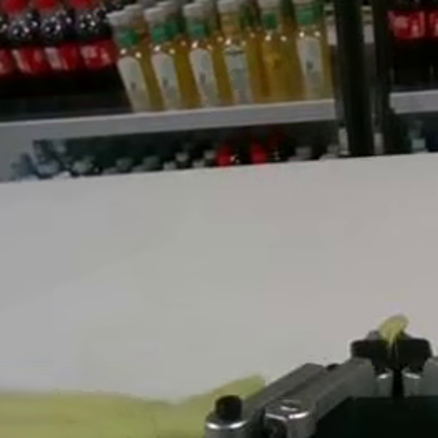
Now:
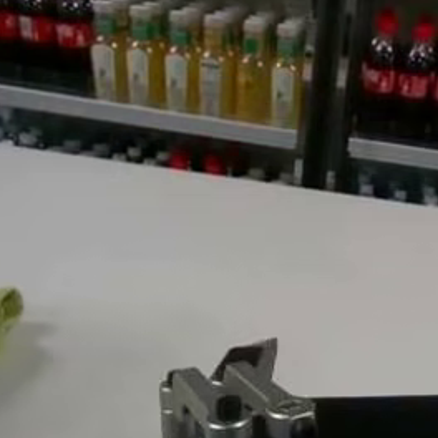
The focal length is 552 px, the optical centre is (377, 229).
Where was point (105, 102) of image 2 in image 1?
[142, 113]
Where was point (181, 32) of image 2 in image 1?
[198, 25]
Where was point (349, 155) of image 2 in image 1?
[393, 112]
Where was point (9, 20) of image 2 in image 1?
[36, 55]
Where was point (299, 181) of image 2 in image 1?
[346, 151]
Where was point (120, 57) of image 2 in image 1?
[146, 65]
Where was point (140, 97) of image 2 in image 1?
[174, 100]
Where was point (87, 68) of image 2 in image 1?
[118, 84]
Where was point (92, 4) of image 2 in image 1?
[108, 18]
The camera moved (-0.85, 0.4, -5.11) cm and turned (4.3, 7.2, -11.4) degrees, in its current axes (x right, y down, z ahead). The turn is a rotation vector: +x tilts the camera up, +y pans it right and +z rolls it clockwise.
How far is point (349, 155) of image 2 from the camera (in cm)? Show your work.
In image 1: (393, 112)
Lens distortion: small
Corrected for the turn = (393, 112) rotated by (-4.3, -7.2, 11.4) degrees = (343, 153)
Shift in x = 343 - 349 = -6 px, too small to triangulate
Estimated depth ≈ 110.8 cm
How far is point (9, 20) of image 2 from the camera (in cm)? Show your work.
In image 1: (36, 55)
Lens distortion: too large to triangulate
Estimated depth ≈ 106.4 cm
